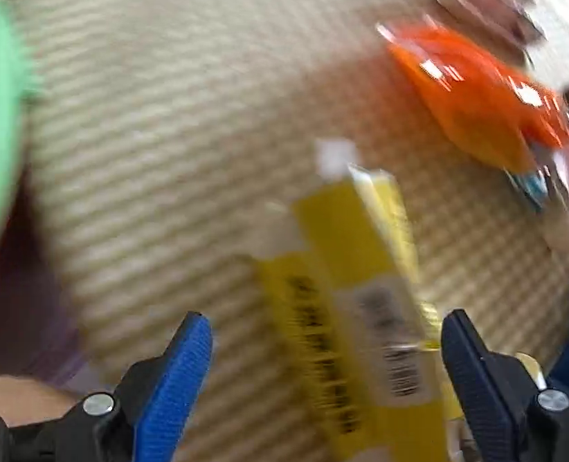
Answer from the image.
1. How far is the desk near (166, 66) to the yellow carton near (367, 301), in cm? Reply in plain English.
About 14.0 cm, straight-line.
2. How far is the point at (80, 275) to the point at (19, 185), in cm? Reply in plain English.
About 5.0 cm, straight-line.
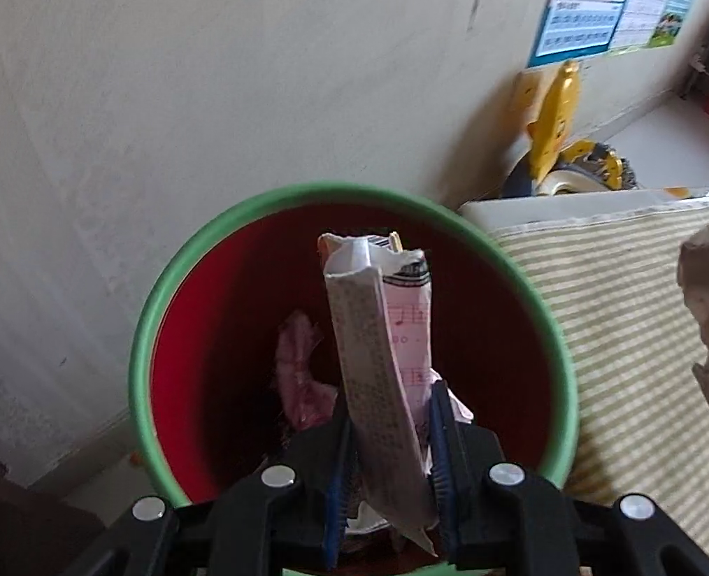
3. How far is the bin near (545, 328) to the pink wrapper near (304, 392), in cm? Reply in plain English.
About 18.5 cm, straight-line.
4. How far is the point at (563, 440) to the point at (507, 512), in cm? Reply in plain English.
About 14.1 cm, straight-line.
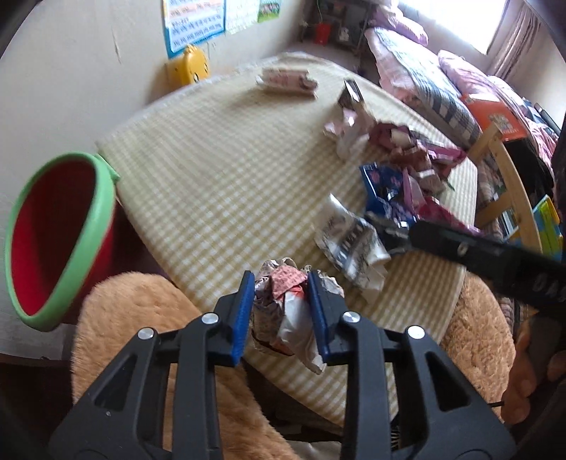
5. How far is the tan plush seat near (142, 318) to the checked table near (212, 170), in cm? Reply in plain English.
About 17.0 cm, straight-line.
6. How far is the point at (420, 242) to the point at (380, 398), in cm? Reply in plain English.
About 8.7 cm, straight-line.
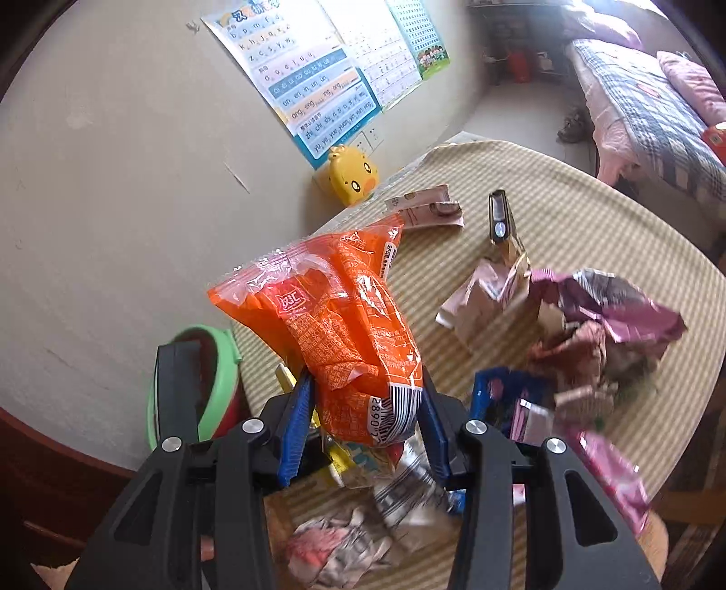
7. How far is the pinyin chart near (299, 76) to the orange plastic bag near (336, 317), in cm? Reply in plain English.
About 80.4 cm, straight-line.
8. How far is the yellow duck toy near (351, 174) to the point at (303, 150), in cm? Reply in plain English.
About 15.3 cm, straight-line.
